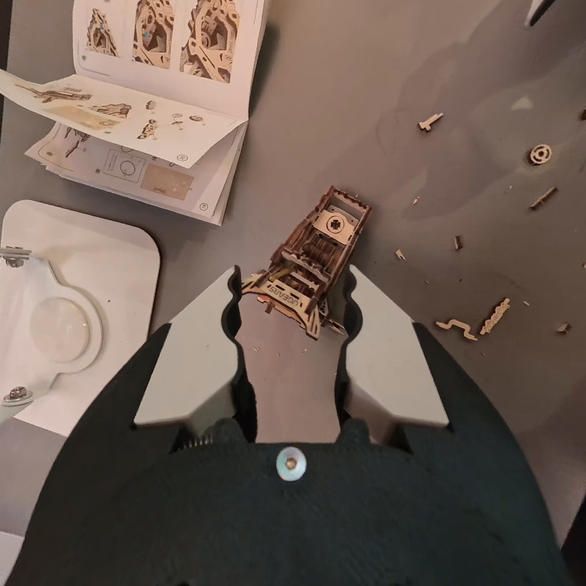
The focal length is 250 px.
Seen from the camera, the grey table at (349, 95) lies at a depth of 7 inches.
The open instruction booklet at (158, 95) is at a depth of 8 inches.
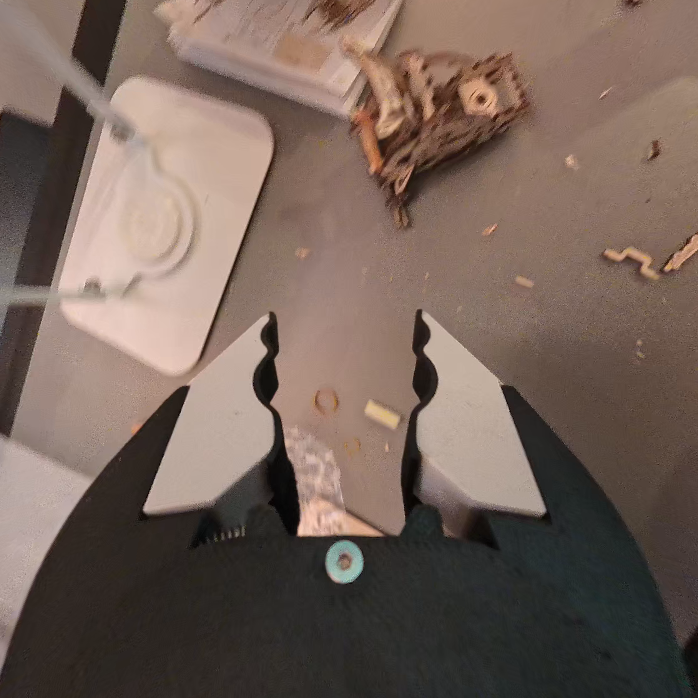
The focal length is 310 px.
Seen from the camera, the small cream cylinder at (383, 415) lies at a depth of 9 inches.
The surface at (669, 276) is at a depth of 7 inches.
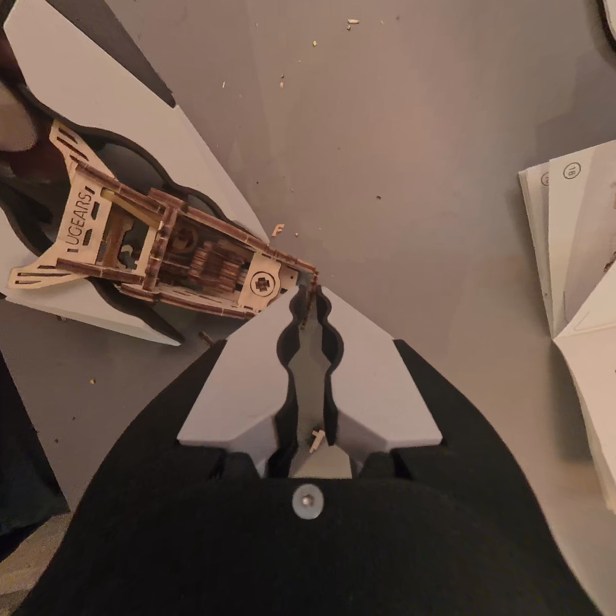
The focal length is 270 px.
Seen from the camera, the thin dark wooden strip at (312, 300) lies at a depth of 5 inches.
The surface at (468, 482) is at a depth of 2 inches.
